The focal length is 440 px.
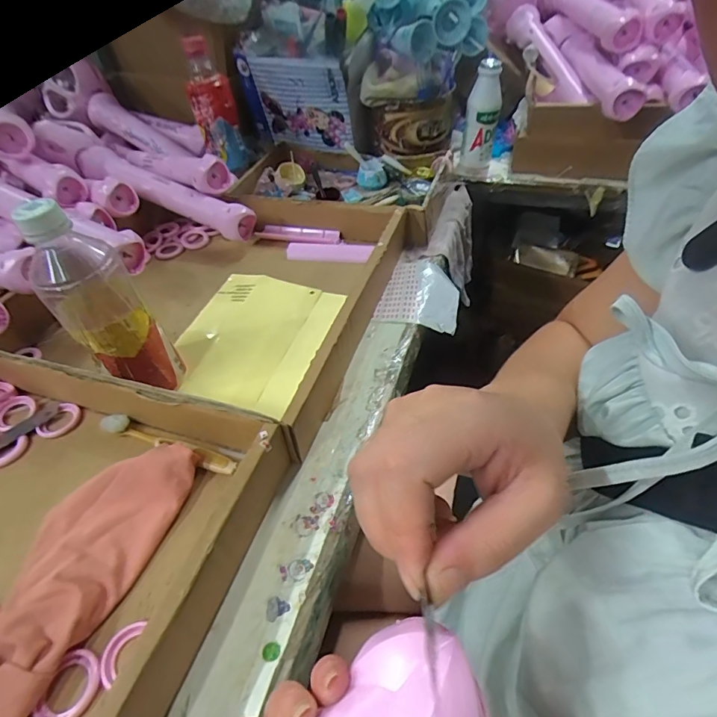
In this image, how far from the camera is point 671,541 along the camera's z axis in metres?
0.189

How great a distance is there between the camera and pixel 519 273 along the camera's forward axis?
2.992 ft

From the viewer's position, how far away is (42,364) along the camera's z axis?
0.387 m

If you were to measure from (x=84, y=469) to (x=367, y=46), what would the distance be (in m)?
0.674

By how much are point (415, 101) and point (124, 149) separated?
43.2 centimetres

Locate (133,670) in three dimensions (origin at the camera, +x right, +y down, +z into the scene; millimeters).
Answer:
(-115, 159, 224)

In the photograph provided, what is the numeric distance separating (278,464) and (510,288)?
0.727m

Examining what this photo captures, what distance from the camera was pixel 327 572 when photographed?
30.8 cm

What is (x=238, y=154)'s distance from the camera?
2.217ft

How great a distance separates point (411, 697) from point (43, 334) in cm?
52.0

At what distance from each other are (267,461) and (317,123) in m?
0.586

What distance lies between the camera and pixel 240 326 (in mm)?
476

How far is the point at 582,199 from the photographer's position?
687 mm

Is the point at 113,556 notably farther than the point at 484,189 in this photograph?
No

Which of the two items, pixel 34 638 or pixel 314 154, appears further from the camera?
pixel 314 154

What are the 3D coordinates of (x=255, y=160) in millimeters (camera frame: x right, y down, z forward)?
(-167, -320, 708)

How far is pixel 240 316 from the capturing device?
0.486 m

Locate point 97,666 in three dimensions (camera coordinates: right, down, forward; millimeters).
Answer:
(-159, 188, 268)

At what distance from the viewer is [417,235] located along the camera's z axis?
0.582m

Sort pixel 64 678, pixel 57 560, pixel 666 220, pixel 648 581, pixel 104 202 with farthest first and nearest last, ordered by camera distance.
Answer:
pixel 104 202
pixel 57 560
pixel 64 678
pixel 666 220
pixel 648 581

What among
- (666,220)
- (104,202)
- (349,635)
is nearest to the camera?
(666,220)

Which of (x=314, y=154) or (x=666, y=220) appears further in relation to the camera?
(x=314, y=154)

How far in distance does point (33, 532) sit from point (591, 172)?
799 millimetres
